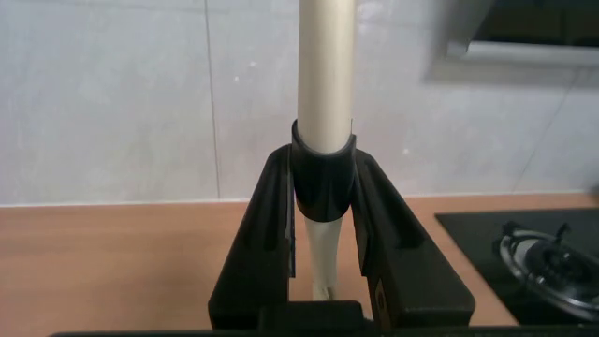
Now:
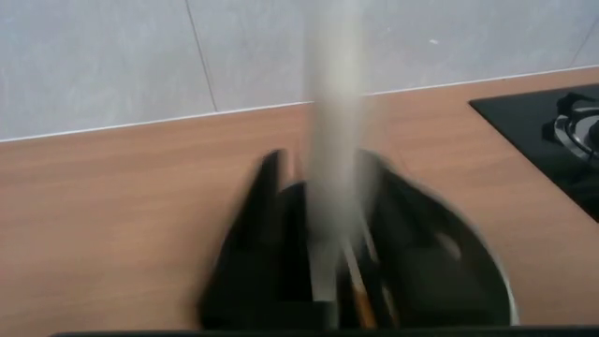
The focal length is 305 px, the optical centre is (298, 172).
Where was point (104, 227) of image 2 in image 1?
[112, 307]
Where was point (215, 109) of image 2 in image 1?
[218, 196]
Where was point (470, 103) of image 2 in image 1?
[436, 215]
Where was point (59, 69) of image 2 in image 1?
[89, 151]
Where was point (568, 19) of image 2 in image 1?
[510, 155]
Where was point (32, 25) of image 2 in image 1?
[79, 118]
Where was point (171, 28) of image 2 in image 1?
[196, 131]
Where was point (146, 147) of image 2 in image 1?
[154, 228]
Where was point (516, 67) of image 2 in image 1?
[472, 185]
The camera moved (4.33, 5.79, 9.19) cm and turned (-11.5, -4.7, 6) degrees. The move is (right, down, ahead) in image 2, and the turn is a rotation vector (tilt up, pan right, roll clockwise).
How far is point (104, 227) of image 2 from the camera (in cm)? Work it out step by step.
Same point in image 1: (112, 307)
Lens distortion: small
Corrected for the turn = (112, 307) rotated by (11.5, 4.7, -6) degrees = (166, 250)
Shift in x = 166 - 104 = 62 px
Pixels from centre = 166 - 298 = -132 px
Depth = (focal length * move right - pixels from centre * move ahead) / shift = (305 * 4.33 - (-132) * 9.19) / 62 = (1320.65 - (-1213.08)) / 62 = 2533.73 / 62 = 40.9 cm
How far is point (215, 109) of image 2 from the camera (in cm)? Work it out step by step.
Same point in image 1: (218, 196)
Lens distortion: small
Corrected for the turn = (218, 196) rotated by (11.5, 4.7, -6) degrees = (244, 142)
Shift in y = 142 - 109 = 33 px
Pixels from centre = 142 - 172 = -30 px
Depth = (focal length * move down - pixels from centre * move ahead) / shift = (305 * 5.79 - (-30) * 9.19) / 33 = (1765.95 - (-275.7)) / 33 = 2041.65 / 33 = 61.9 cm
